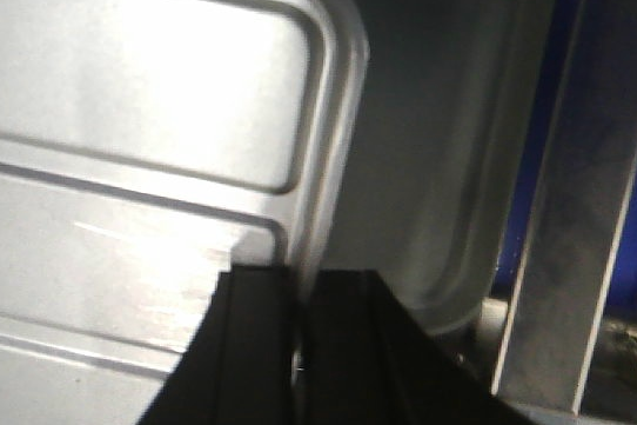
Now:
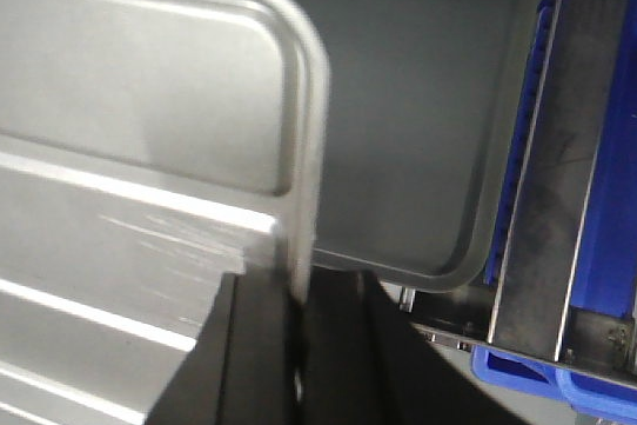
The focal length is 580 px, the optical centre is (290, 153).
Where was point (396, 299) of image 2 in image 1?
hidden
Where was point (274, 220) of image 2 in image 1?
moved
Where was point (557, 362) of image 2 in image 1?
[577, 414]
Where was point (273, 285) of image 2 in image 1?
on the gripper
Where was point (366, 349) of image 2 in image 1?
on the gripper
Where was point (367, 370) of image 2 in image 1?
on the gripper
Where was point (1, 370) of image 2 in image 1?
out of view
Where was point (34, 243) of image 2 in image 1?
out of view
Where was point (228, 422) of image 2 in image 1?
on the gripper
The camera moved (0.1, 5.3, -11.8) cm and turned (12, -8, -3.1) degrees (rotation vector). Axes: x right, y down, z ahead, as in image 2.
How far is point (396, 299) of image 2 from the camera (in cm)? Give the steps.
In image 1: hidden, so can't triangulate
Estimated depth ≈ 35.5 cm
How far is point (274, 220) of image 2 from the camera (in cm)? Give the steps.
In image 1: it moved, so can't triangulate
Estimated depth ≈ 13.2 cm
